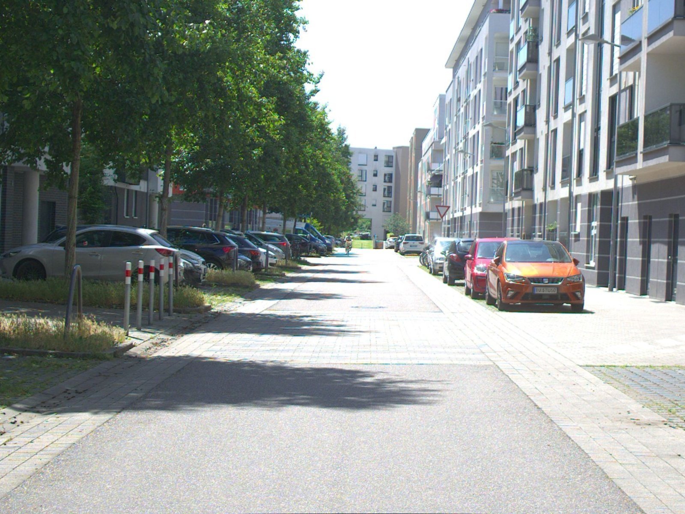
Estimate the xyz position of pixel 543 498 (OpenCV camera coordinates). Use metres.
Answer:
(1.17, 1.39, 8.49)

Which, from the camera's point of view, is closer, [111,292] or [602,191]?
[111,292]

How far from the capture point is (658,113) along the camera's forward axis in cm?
3638

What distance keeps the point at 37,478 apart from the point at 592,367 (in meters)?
9.51

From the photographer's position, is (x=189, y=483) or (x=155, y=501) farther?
(x=189, y=483)

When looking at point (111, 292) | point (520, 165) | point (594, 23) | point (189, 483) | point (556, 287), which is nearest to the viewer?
point (189, 483)

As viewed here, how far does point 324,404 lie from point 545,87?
187 feet

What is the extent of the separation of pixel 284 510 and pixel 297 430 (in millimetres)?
3172

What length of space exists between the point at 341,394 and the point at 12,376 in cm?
344

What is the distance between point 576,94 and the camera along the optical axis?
56512 millimetres

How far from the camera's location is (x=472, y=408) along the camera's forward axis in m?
12.8

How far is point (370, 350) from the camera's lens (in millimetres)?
19263

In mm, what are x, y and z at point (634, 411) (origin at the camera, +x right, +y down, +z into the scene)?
(2563, 1348, 12846)

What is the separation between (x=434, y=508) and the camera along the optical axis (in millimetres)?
8169

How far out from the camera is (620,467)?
31.5ft

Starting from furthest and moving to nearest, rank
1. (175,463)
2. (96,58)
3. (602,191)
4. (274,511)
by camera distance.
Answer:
(602,191) > (96,58) > (175,463) > (274,511)

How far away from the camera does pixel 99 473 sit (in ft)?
30.0

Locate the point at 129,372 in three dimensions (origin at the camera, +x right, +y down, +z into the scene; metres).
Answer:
(-2.36, 1.27, 16.31)

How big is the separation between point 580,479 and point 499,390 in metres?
5.30

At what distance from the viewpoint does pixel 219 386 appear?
47.4 feet

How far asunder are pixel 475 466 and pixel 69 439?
304 cm

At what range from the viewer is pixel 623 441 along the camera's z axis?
10904 millimetres

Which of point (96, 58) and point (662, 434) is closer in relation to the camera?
point (662, 434)
